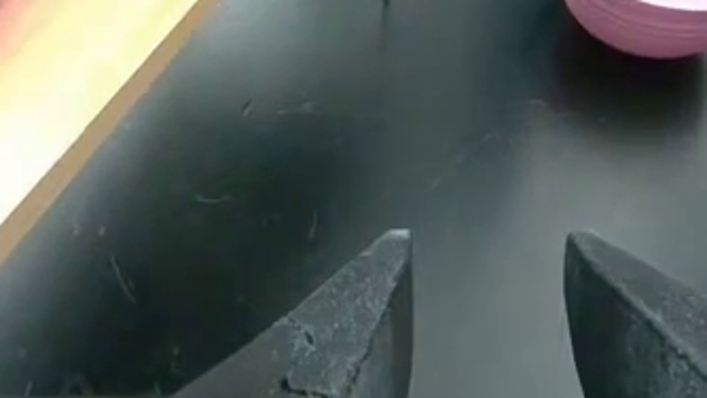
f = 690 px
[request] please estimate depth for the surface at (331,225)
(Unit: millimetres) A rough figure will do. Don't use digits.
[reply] three hundred eighty-four millimetres
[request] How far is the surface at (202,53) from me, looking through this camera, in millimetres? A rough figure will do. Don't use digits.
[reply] four hundred seventy-one millimetres
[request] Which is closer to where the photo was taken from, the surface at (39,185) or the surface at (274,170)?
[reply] the surface at (39,185)
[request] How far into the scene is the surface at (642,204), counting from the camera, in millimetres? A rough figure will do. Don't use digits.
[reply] three hundred eighty-one millimetres
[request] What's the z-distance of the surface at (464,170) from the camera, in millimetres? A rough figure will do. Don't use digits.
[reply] four hundred two millimetres
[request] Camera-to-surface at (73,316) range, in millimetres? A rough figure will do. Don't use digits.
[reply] three hundred sixty millimetres
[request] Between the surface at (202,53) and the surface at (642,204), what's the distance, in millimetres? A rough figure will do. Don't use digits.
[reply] three hundred millimetres
